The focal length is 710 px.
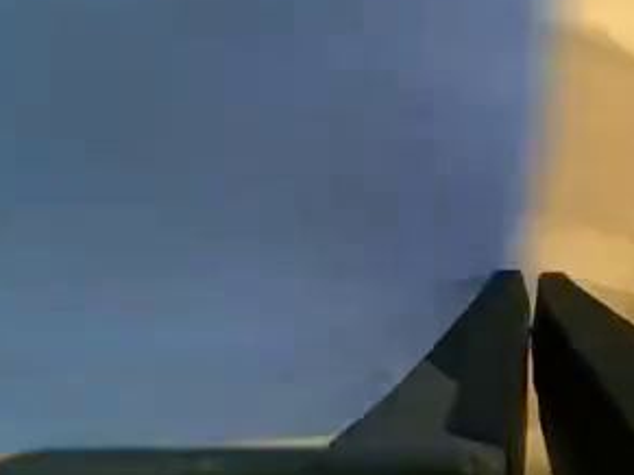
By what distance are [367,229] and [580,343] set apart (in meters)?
0.054

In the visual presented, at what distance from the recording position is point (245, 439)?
15.7 cm

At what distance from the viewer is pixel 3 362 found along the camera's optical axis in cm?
13.5

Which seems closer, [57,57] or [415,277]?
[57,57]

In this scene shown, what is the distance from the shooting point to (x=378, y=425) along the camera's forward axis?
0.062m

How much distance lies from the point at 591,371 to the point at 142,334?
0.086 meters

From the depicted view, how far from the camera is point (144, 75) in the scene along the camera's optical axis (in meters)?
0.103

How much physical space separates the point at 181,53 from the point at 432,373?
0.188 ft

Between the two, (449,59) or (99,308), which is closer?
(449,59)

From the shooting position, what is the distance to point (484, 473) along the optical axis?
1.37 inches

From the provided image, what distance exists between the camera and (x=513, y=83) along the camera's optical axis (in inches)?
4.22

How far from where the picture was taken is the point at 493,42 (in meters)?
0.102

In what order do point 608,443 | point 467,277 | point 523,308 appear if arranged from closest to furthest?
point 608,443 < point 523,308 < point 467,277

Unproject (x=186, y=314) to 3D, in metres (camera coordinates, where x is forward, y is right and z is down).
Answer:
(0.132, -0.022, 0.013)

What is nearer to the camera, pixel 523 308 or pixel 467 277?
pixel 523 308

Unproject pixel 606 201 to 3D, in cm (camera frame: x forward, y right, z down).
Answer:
(12.5, 5.4, -0.6)

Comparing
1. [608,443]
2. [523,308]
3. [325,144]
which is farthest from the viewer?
[325,144]

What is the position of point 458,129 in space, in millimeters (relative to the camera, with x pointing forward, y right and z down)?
(112, 23, -17)

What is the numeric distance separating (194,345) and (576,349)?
0.080 meters

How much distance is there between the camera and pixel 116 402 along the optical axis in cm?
14.5

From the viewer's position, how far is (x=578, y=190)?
0.401 feet
